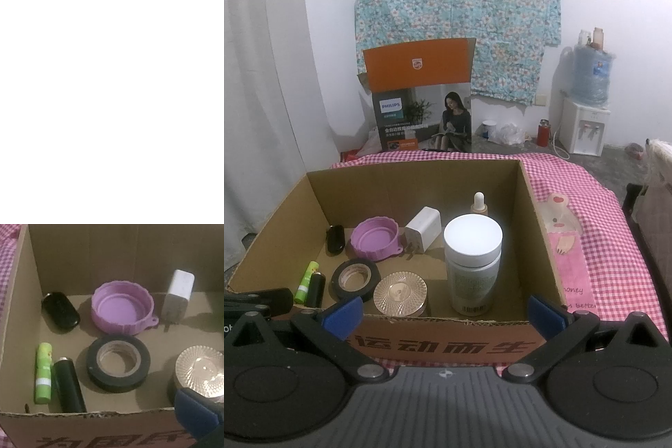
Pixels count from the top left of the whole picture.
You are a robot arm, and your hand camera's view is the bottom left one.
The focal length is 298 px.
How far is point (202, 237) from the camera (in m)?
0.314
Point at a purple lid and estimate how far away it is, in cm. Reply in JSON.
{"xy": [121, 313], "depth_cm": 33.3}
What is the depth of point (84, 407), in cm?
25.3
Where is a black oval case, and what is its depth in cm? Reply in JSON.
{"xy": [60, 316], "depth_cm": 33.3}
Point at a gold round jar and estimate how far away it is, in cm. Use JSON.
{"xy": [202, 374], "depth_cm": 23.9}
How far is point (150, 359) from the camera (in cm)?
28.2
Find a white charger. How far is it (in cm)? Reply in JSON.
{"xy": [178, 295], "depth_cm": 30.5}
